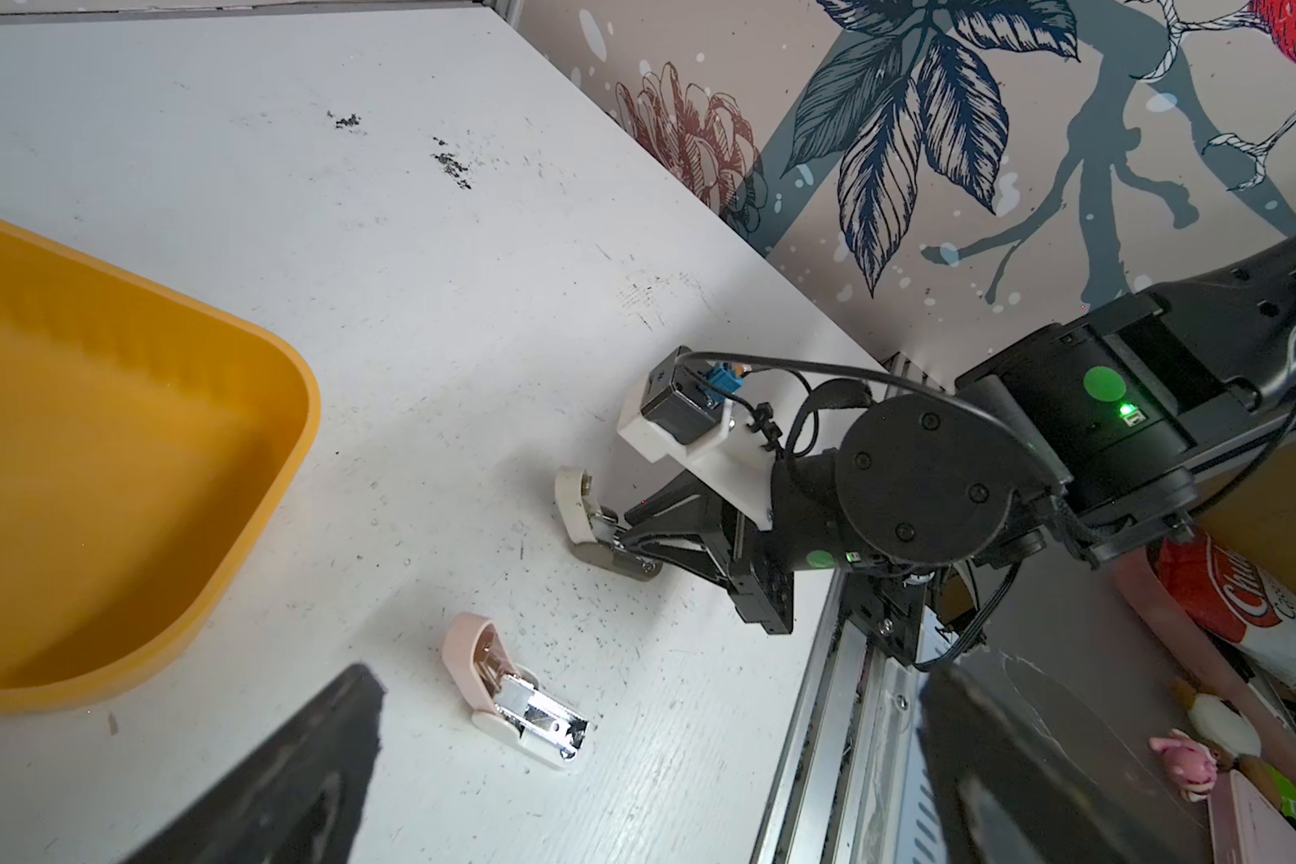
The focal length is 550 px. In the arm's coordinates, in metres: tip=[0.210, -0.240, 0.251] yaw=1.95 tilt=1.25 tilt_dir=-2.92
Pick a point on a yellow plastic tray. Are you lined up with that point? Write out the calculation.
Yellow plastic tray: pixel (76, 477)
Where the gripper would land if lowered straight down: (409, 838)
Gap right in the image ≈ -0.188 m
Gap up in the image ≈ 0.120 m
Image right, in the arm's axes = (cos(yaw), sin(yaw)) = (cos(1.95), sin(1.95)) = (-0.370, 0.929)
Image up, in the arm's axes = (-sin(yaw), cos(yaw)) = (-0.929, -0.370)
Move = gap right × image right + gap up × image up = -0.188 × (-0.370, 0.929) + 0.120 × (-0.929, -0.370) = (-0.042, -0.219) m
Goal = tip + move = (0.210, -0.240) + (-0.042, -0.219) = (0.168, -0.459) m
Length of the move = √((-0.042)² + (-0.219)²) = 0.223 m
Lined up (within 0.02 m)? 0.223 ≥ 0.02, so no
